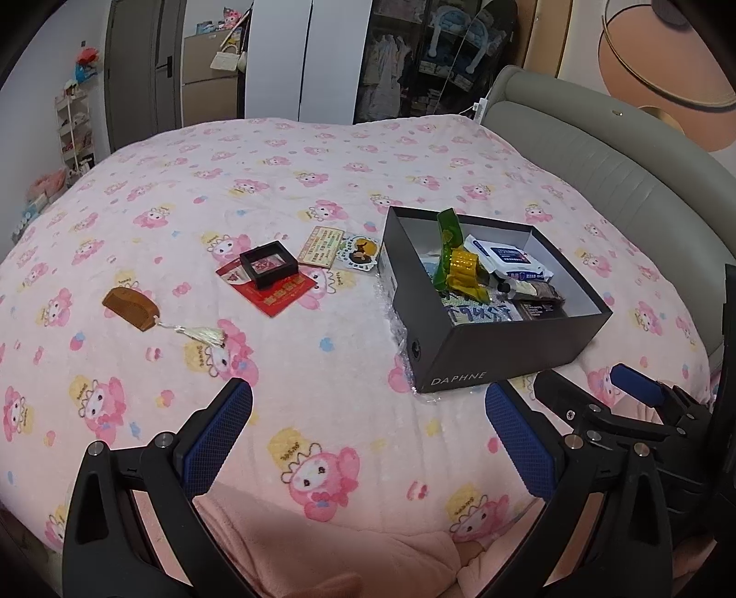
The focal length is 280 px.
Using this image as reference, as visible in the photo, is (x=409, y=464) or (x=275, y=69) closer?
(x=409, y=464)

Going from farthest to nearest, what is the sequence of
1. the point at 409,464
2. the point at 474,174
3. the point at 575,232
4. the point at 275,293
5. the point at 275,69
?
the point at 275,69
the point at 474,174
the point at 575,232
the point at 275,293
the point at 409,464

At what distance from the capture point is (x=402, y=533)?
0.704 feet

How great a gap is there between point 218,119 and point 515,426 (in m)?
2.264

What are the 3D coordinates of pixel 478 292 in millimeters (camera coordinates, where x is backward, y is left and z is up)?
(-376, -158, 11)

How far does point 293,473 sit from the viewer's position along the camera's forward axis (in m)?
0.233

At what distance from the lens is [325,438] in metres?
0.260

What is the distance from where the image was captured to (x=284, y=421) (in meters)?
0.262

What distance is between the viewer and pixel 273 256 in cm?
42.5

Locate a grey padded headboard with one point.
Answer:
[598, 157]

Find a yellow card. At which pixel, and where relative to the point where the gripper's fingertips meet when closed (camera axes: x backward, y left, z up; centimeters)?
(321, 246), offset (-31.9, 7.2, 12.2)

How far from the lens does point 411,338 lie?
0.318 metres

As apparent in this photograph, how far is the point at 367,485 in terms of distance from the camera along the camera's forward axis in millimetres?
238

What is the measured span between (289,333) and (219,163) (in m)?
0.628

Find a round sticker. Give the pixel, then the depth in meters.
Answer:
[361, 253], 0.456 meters

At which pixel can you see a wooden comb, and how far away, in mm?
(131, 301), 302 mm

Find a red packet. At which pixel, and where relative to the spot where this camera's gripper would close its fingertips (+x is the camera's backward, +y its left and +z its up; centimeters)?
(272, 295), offset (-23.7, 12.6, 4.2)

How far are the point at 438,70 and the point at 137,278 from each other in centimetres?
220.8

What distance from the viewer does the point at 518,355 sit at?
29.5cm

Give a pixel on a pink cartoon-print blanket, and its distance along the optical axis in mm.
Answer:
[276, 184], 590 mm

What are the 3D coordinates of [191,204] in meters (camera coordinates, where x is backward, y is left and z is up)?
(-0.488, 0.367, 0.201)

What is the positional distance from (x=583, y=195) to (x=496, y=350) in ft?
2.792

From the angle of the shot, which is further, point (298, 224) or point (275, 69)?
point (275, 69)
